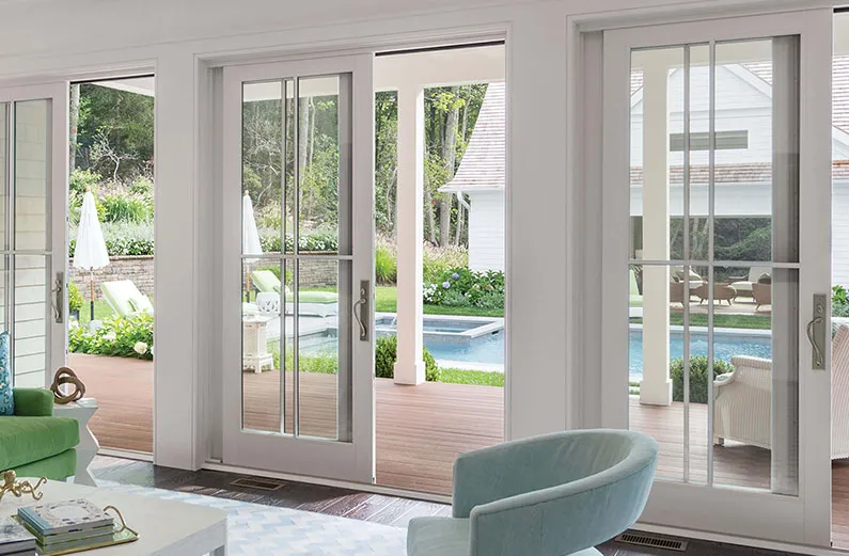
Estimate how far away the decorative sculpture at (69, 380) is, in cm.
403.5
